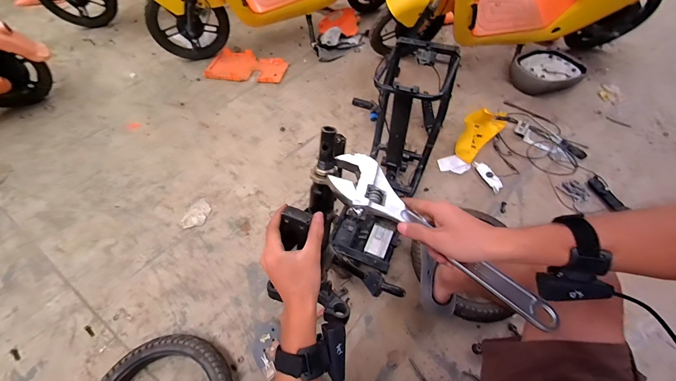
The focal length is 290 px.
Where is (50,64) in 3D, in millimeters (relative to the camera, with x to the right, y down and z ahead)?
(-1558, -681, 1559)

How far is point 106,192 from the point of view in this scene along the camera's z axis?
43.76 inches

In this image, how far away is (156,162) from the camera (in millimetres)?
1193

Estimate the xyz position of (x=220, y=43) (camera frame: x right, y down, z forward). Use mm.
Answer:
(-658, -822, 1612)

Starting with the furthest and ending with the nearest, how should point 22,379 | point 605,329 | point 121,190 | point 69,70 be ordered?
1. point 69,70
2. point 121,190
3. point 22,379
4. point 605,329

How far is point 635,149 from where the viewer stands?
1345mm

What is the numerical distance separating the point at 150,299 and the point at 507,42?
2038 millimetres

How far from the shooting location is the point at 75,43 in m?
1.68

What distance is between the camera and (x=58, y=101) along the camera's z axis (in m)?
1.43

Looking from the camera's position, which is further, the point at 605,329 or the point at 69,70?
the point at 69,70

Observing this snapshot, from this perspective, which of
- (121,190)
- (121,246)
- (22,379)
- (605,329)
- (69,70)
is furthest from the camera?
(69,70)

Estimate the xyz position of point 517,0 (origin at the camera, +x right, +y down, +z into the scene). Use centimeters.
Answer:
(90.4, -95.5, 144.6)

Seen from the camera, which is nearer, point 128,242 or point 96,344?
point 96,344

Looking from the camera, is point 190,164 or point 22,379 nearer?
point 22,379

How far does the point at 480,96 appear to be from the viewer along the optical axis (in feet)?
4.83

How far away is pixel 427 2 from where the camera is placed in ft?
4.18

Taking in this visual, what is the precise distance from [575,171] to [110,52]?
2445 millimetres

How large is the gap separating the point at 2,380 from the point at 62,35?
1.89m

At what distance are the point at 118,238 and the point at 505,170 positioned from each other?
1.50 m

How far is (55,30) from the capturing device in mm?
1765

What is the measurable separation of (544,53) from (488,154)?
2.912 ft

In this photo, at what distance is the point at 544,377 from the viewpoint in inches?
17.37

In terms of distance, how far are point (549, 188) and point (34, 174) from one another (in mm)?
2091
